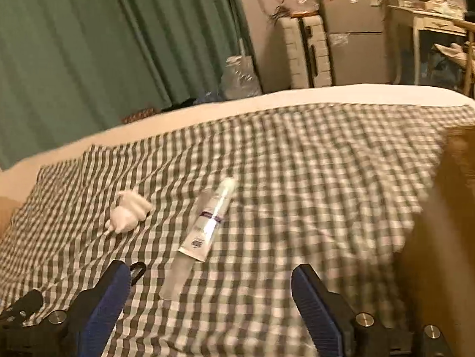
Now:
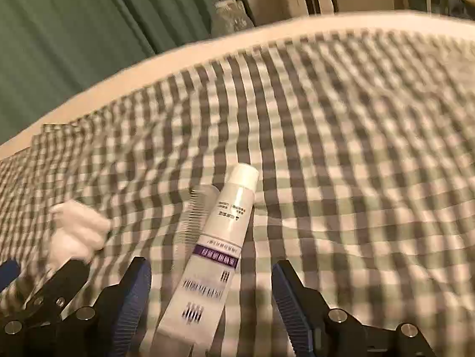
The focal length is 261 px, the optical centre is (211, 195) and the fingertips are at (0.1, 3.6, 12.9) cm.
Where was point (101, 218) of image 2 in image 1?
[146, 202]
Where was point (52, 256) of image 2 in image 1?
[110, 222]
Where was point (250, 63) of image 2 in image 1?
[242, 124]
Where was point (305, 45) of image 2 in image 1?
[276, 115]
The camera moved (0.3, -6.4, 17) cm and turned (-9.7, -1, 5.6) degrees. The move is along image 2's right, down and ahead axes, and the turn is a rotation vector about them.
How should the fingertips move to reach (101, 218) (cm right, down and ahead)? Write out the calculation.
In image 1: (146, 202)
Lens distortion: small
Without the rotation = (146, 202) rotated by (9.7, 1, -5.6) degrees = (149, 164)
Disparity in y = 164 - 218 = -54 px
Pixels from centre = 164 - 195 = -31 px
Depth = (focal length * move down - pixels from centre * move ahead) / disparity = (261 * (-6.4) - (-31) * 17) / (-54) = (-1670.4 - (-527)) / (-54) = -1143.4 / (-54) = 21.2 cm
Right of the camera ≈ -9.5 cm
Down from the camera ≈ 1.9 cm
From the fingertips = (right, down, depth) - fingertips = (-9.5, 1.9, 21.2) - (0.1, 3.6, 12.9) = (-9.6, -1.7, 8.3) cm
Between the fingers? no
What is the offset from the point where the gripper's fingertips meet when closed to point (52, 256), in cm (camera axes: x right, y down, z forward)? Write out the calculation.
In image 1: (110, 222)
Lens distortion: too large to triangulate
Depth by eye ≈ 18.5 cm
Right of the camera ≈ -13.3 cm
Down from the camera ≈ 5.1 cm
From the fingertips = (right, down, depth) - fingertips = (-13.3, 5.1, 18.5) - (0.1, 3.6, 12.9) = (-13.4, 1.5, 5.6) cm
Between the fingers? no
